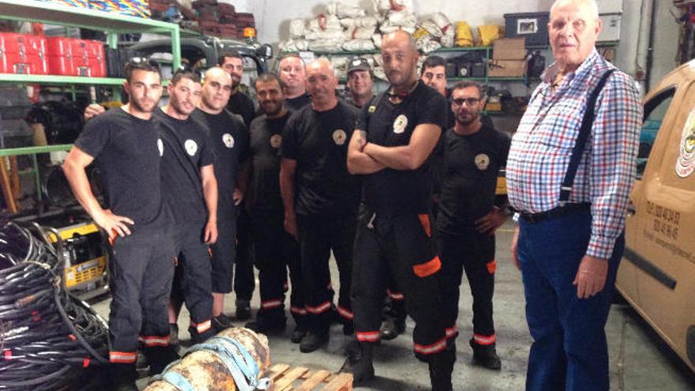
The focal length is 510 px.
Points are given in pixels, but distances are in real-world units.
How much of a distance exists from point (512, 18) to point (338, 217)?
634 centimetres

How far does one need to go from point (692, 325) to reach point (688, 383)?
707mm

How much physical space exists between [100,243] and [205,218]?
5.28 feet

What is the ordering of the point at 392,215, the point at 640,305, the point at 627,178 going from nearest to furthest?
the point at 627,178, the point at 392,215, the point at 640,305

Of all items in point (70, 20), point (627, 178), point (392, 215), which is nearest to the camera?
point (627, 178)

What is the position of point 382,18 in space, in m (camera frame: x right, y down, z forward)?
(0.64, -3.20, 9.16)

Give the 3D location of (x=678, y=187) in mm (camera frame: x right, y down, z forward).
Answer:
(1769, -42, 2707)

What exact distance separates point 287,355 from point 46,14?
3260 mm

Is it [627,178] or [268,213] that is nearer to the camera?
[627,178]

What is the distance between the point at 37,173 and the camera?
15.6ft

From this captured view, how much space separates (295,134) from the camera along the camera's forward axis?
3273 millimetres

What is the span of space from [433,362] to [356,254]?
0.71 metres

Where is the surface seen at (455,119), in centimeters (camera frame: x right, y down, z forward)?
(69, -49, 324)

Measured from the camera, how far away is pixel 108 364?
2.99m

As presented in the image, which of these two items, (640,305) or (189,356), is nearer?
(189,356)

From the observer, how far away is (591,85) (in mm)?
1909

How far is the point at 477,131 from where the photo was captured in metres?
3.10

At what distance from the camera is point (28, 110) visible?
4.37m

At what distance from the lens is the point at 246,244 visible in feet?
13.1

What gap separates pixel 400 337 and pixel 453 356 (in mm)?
784

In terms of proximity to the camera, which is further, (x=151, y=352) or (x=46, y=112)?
(x=46, y=112)

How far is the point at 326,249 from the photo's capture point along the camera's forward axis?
3389 mm

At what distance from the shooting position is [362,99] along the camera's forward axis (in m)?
3.86
